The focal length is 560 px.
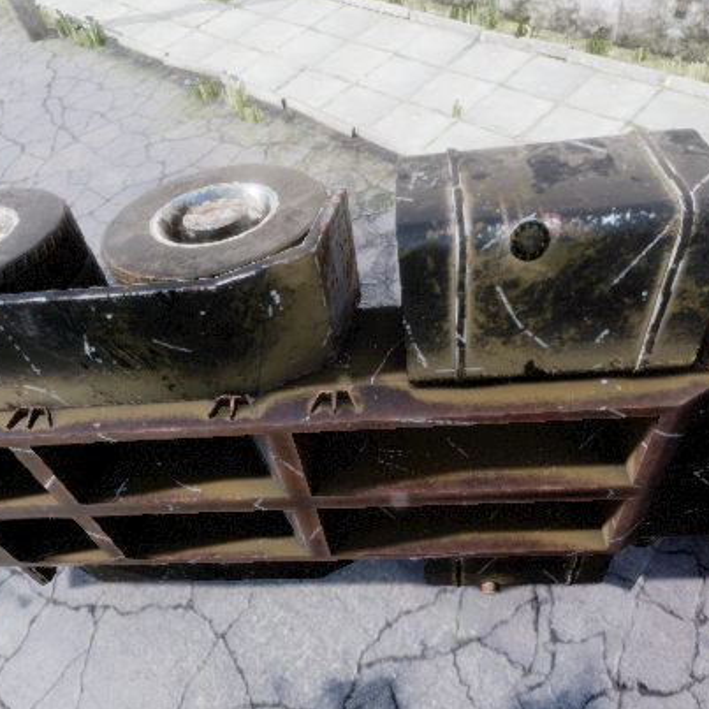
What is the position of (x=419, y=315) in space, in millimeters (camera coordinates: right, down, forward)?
(300, -158, 2614)

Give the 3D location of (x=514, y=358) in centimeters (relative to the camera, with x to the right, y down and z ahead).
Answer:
(78, 3, 274)

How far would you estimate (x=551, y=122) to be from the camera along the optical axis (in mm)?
8151

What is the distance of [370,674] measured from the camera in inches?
157

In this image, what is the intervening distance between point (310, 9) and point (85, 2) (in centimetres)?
524

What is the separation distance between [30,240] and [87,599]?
122 inches

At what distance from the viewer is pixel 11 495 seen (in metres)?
3.59

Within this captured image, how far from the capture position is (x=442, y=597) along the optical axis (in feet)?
14.0

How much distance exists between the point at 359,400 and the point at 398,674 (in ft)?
7.96

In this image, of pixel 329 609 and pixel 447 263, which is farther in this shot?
pixel 329 609

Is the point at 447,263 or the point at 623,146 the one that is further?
the point at 623,146

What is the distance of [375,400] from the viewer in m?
2.91

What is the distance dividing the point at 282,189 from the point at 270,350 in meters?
1.02

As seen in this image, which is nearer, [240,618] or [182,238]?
[182,238]

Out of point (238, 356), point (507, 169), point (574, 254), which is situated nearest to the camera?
point (574, 254)

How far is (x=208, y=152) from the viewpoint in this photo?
29.1ft

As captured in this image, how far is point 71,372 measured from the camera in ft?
9.89

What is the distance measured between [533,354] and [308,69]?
876 centimetres

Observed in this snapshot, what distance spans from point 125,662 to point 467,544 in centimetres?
295

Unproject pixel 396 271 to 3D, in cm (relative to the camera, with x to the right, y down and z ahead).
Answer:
(50, -91, 672)

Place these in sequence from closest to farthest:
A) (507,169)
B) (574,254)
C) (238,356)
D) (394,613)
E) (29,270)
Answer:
1. (574,254)
2. (507,169)
3. (238,356)
4. (29,270)
5. (394,613)

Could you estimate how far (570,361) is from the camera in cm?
273

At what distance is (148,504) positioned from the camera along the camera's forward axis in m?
3.40
